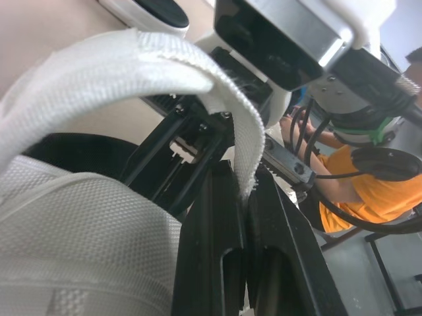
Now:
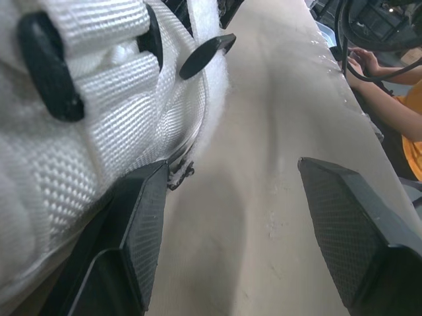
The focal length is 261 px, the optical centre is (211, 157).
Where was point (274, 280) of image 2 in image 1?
out of view
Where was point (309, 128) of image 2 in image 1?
hidden
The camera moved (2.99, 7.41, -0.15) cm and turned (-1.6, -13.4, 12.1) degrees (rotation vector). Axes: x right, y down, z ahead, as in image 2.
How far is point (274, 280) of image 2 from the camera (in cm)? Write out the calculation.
Same point in image 1: out of view, so can't triangulate
Depth by eye: about 9.8 cm
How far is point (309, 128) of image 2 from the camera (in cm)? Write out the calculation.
Same point in image 1: hidden, so can't triangulate
Depth by eye: about 18.2 cm
